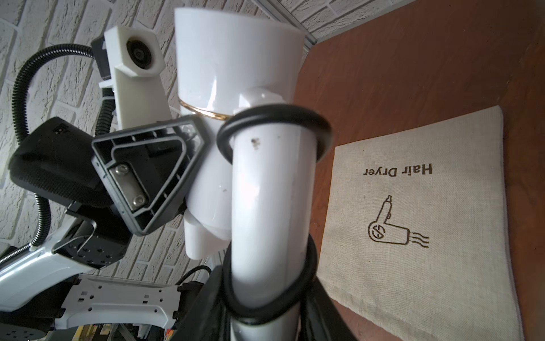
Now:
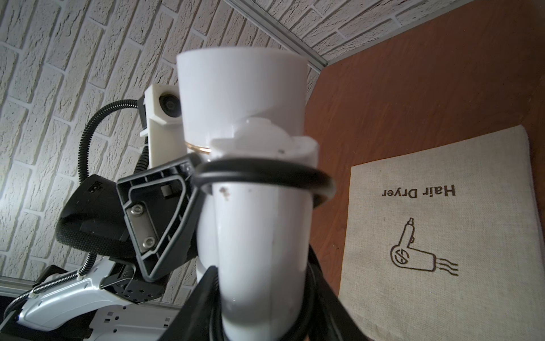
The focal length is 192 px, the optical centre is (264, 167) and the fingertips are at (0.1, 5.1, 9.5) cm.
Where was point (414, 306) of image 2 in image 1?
[387, 276]
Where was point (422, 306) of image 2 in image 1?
[394, 276]
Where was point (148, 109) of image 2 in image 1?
[111, 56]
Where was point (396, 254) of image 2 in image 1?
[373, 230]
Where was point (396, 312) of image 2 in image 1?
[370, 282]
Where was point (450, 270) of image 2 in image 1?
[421, 242]
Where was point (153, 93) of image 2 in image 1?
[118, 36]
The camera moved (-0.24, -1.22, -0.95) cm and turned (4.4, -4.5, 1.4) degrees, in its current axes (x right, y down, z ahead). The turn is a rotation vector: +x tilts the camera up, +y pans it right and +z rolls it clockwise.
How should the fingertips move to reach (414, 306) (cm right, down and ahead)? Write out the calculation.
In image 1: (387, 276)
Lens distortion: small
With the camera's turn undone = (387, 276) rotated by (-4.4, 4.5, -1.4) degrees = (420, 300)
Shift in x = 420 − 414 = 6 px, too small to triangulate
Estimated depth ≈ 22.9 cm
Right of the camera ≈ 18.1 cm
Down from the camera ≈ 15.5 cm
From the fingertips = (right, down, depth) − fingertips = (18.1, 15.5, 22.9) − (0.1, 5.1, 9.5) = (18.0, 10.4, 13.4) cm
If I closed now, would that point be between the fingertips? no
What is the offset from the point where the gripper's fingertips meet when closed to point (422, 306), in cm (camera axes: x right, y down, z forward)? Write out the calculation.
In image 1: (394, 276)
Lens distortion: small
With the camera's turn undone = (394, 276) rotated by (-4.4, 4.5, -1.4) degrees = (428, 300)
Shift in x = 428 − 422 = 6 px, too small to triangulate
Estimated depth ≈ 22.2 cm
Right of the camera ≈ 18.4 cm
Down from the camera ≈ 15.1 cm
From the fingertips = (right, down, depth) − fingertips = (18.4, 15.1, 22.2) − (0.1, 5.1, 9.5) = (18.3, 10.0, 12.7) cm
If I closed now, would that point be between the fingertips? no
